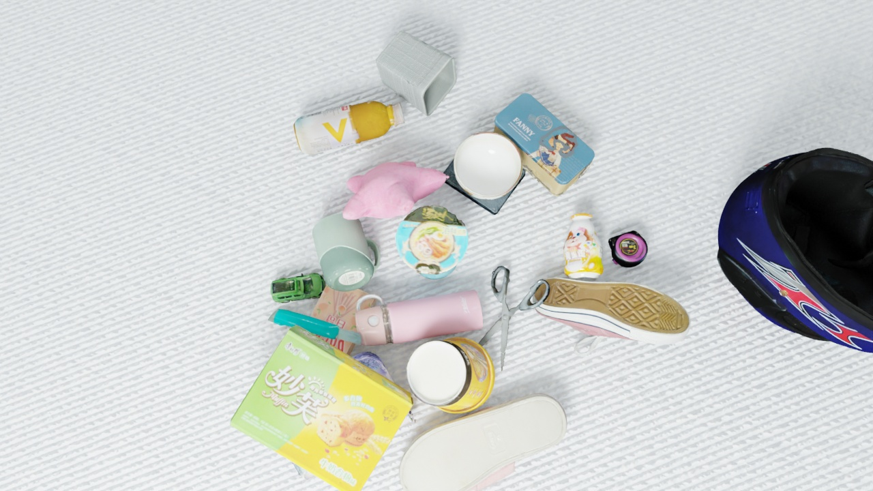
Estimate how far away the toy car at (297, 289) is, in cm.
104.6
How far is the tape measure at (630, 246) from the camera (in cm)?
103.4
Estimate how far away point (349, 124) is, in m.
1.06
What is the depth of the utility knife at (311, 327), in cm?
100.3
